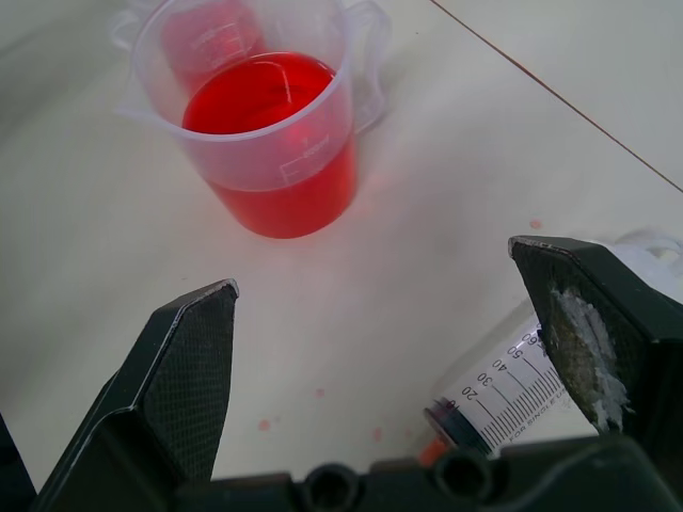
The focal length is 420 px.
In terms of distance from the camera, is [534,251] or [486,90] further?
[486,90]

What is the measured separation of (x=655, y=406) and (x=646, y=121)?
271mm

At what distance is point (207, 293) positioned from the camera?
3.42 inches

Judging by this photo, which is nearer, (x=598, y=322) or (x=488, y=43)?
(x=598, y=322)

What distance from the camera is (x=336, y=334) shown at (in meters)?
0.226

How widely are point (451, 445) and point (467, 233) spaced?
0.373 ft

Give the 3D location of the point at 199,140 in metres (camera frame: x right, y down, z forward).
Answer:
(-0.054, -0.045, 0.165)

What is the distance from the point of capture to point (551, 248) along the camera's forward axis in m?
0.082

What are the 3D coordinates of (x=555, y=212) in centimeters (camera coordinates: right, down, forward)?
(12.4, -2.4, 23.6)

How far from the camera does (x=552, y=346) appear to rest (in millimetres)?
84

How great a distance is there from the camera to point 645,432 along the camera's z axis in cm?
6.0

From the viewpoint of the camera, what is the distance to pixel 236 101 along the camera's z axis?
0.225 m

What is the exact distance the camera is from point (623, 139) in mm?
255

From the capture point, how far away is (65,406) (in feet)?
0.724

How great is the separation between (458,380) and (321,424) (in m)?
0.071

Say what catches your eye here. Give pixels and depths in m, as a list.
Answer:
- syringe barrel (504, 389): 0.192 m

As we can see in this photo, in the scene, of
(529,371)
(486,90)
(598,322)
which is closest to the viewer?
(598,322)

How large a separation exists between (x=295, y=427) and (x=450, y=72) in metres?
0.240
